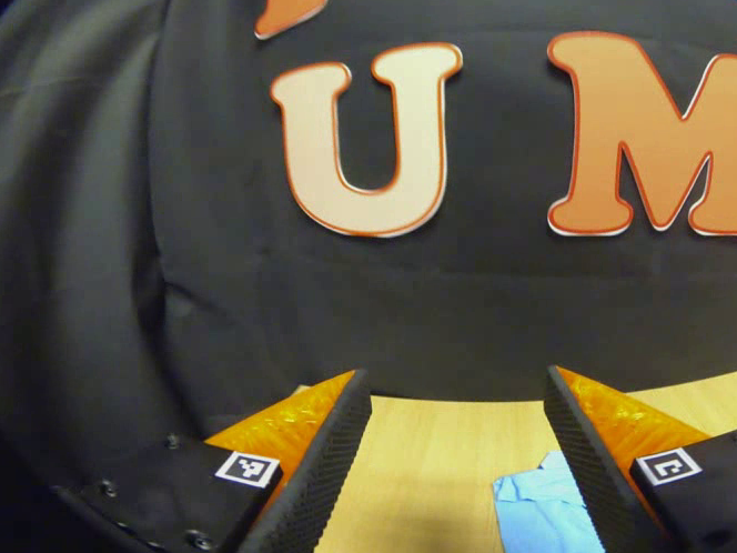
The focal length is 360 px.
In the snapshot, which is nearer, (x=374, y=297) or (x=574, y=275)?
(x=574, y=275)

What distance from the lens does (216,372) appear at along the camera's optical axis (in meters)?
0.713

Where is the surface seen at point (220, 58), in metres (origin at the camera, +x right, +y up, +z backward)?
(-0.346, 0.480, -0.562)

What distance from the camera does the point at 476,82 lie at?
410mm

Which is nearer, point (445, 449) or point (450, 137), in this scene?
point (450, 137)

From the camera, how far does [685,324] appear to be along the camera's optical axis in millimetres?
391

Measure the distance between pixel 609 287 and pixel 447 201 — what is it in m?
0.280

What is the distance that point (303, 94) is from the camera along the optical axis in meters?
0.527

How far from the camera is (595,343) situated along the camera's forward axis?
0.459m

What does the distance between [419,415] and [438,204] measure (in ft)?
1.508

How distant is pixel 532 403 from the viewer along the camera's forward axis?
608mm

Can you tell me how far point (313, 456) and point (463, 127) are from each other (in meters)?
0.479

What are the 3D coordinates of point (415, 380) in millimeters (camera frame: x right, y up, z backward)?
(79, -220, -633)

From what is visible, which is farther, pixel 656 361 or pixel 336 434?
pixel 656 361

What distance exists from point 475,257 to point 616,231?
21.0 cm

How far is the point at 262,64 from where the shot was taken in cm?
54.7

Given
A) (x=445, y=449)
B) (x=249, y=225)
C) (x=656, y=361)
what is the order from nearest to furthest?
(x=656, y=361) < (x=445, y=449) < (x=249, y=225)

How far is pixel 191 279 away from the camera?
2.157 ft

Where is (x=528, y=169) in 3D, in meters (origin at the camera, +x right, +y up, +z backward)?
(0.213, 0.164, -0.422)

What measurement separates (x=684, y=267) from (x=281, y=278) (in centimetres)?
69.4

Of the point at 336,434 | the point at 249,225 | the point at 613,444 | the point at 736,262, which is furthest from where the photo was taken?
the point at 249,225

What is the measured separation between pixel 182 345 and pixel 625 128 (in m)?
0.894

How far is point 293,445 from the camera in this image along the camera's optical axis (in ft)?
0.323
